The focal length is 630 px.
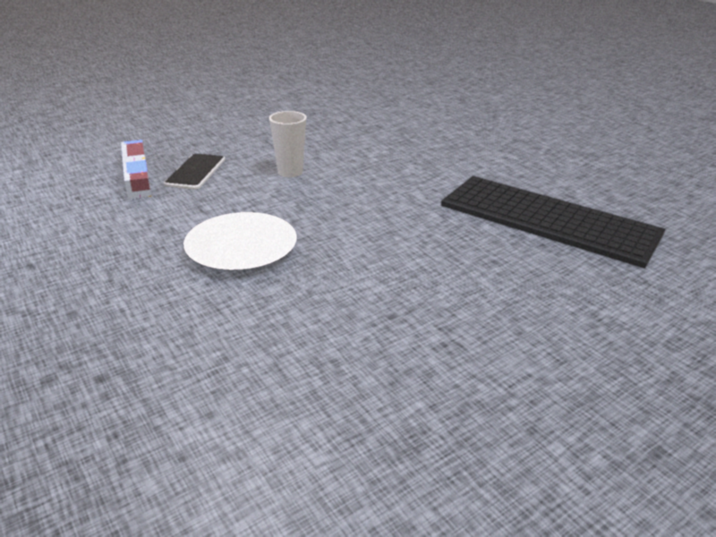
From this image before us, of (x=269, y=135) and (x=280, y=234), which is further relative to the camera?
(x=269, y=135)

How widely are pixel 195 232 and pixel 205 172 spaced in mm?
252

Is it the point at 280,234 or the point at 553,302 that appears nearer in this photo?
the point at 553,302

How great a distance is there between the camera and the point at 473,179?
120.0cm

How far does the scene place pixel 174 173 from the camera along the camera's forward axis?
122.3cm

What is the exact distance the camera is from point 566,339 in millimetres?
830

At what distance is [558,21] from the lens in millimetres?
2454

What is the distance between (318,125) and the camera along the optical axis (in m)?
1.473

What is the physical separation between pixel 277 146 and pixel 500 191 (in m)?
0.430

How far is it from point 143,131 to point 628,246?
3.446ft

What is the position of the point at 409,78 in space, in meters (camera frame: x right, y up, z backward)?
(0.147, 0.545, -1.799)

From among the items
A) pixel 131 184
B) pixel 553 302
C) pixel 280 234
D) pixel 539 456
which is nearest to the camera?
pixel 539 456

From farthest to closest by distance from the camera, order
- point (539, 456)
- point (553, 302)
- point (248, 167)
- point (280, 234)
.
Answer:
point (248, 167) > point (280, 234) > point (553, 302) > point (539, 456)

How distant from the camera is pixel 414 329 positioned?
0.842 meters

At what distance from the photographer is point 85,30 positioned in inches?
87.20

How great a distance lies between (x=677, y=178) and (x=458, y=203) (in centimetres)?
48.3

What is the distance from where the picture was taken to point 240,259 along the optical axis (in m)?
0.975

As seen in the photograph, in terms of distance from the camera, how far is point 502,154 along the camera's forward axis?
1347 millimetres

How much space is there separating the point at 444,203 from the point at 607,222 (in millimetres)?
278

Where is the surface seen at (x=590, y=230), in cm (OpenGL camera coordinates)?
(38.5, 6.3, -104.1)

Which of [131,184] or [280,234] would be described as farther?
[131,184]

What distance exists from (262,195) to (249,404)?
0.533m

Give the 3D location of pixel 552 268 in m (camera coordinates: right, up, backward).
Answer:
(0.302, -0.001, -0.973)
